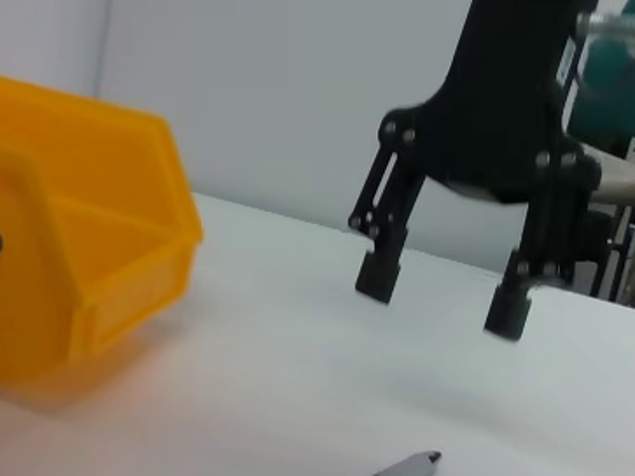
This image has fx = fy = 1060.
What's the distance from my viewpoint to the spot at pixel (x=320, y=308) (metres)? 0.705 metres.
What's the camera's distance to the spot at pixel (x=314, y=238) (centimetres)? 85.5 centimetres.
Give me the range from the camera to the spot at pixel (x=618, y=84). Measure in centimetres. 179.7 centimetres.
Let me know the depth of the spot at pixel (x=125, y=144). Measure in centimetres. 59.2 centimetres.
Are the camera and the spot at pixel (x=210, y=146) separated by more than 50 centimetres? Yes.
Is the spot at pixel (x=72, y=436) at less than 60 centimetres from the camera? Yes.
